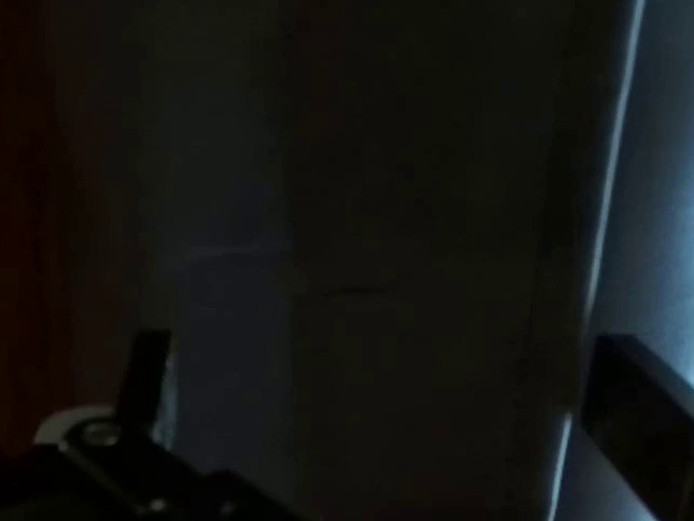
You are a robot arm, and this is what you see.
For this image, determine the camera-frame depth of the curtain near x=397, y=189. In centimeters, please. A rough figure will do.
17 cm

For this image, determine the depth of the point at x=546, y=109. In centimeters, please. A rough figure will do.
16 cm

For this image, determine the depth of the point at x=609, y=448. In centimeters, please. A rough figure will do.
16 cm

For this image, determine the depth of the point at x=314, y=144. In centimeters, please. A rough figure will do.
17 cm

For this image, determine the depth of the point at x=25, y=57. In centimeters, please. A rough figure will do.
42 cm

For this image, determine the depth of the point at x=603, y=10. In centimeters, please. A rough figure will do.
15 cm

